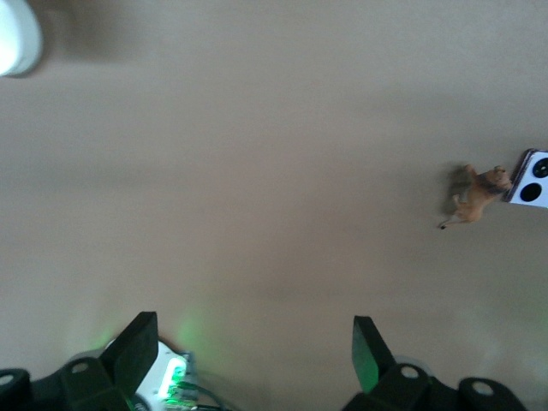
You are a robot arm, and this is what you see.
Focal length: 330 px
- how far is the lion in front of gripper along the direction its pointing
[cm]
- 30.9 centimeters
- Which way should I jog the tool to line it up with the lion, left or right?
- Right
